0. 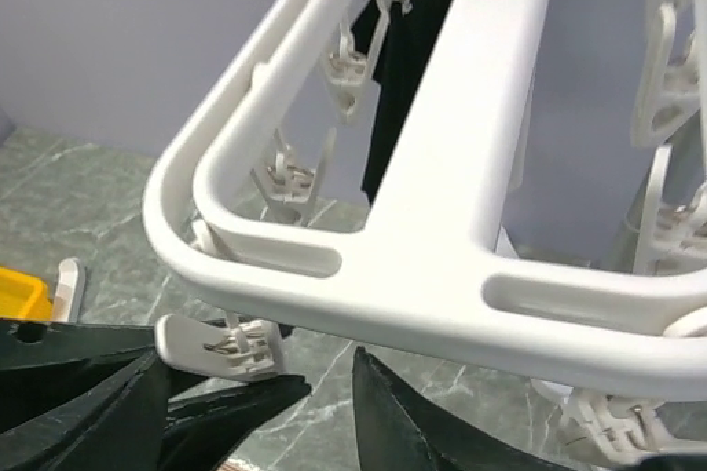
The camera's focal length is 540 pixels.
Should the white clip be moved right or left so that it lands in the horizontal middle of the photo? right
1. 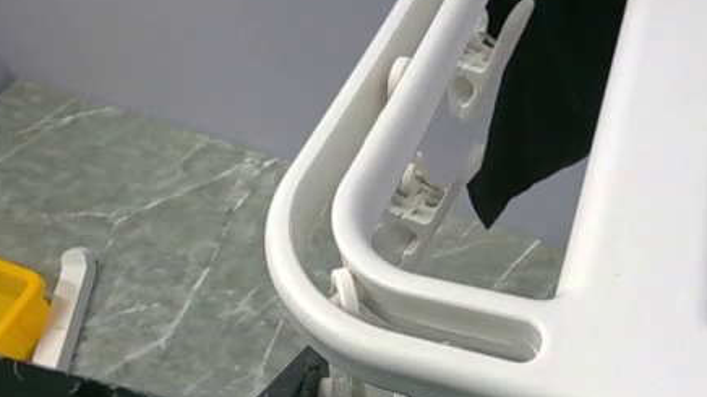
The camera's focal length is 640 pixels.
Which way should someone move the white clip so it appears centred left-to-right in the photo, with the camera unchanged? left
